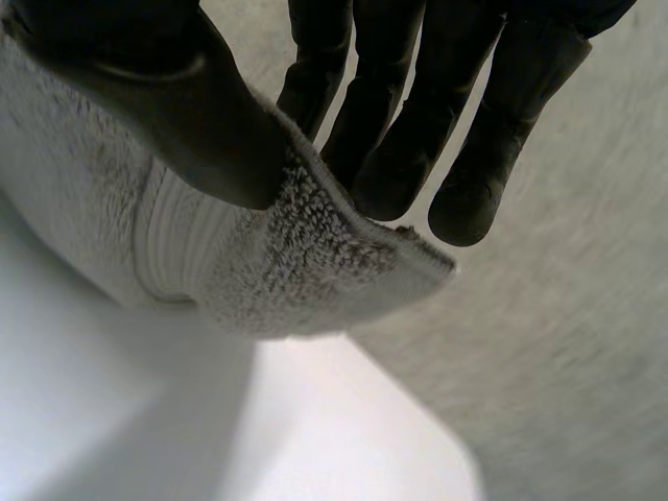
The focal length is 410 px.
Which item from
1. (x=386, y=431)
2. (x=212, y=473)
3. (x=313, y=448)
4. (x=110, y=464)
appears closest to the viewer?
(x=110, y=464)

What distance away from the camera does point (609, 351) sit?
585mm

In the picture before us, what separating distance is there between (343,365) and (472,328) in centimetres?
20.5

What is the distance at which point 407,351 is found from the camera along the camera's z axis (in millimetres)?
659

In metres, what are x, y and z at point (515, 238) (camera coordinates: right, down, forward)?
(0.270, -0.012, 0.598)

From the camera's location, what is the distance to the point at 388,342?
2.180ft

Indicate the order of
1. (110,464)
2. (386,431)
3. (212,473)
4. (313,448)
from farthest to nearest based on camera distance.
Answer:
1. (386,431)
2. (313,448)
3. (212,473)
4. (110,464)

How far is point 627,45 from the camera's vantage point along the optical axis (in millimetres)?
533

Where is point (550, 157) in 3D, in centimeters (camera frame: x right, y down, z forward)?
(30.9, -12.6, 57.3)

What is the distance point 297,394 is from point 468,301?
0.295m

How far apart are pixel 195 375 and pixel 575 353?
0.528 m

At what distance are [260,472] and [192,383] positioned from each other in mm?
109

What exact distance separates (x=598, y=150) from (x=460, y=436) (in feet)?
1.555

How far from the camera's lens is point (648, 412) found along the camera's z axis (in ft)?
1.910

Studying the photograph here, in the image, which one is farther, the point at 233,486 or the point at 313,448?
the point at 313,448

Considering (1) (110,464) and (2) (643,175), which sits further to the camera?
(2) (643,175)

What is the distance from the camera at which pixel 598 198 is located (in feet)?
1.854

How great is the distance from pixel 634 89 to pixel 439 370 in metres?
0.476

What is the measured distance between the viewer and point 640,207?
0.553 m

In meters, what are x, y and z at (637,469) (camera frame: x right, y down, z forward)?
(0.448, 0.324, 0.596)

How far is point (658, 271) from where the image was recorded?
0.558m

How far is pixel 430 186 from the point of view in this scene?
617 millimetres

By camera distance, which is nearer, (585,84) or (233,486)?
(233,486)
